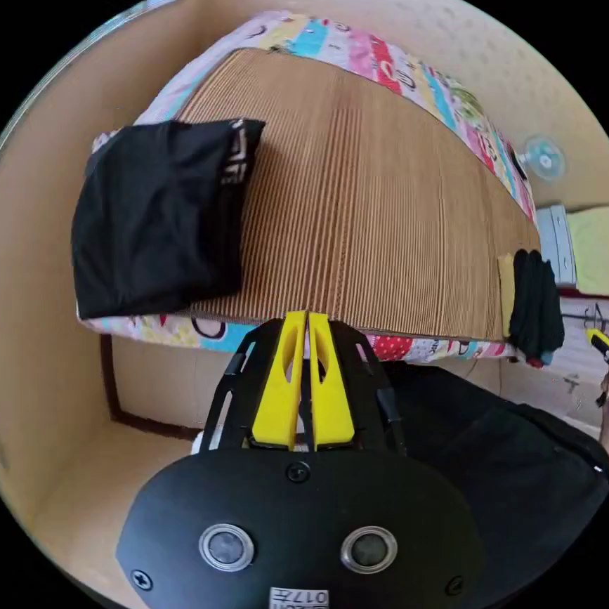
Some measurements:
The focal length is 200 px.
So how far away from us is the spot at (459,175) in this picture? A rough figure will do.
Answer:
Approx. 51 cm
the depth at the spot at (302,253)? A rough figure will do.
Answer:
Approx. 38 cm
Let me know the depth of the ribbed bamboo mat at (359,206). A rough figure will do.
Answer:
Approx. 41 cm
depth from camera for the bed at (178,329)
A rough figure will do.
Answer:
Approx. 33 cm
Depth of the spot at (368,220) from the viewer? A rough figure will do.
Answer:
Approx. 41 cm
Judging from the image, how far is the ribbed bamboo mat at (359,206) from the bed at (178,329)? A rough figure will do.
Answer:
Approx. 46 cm
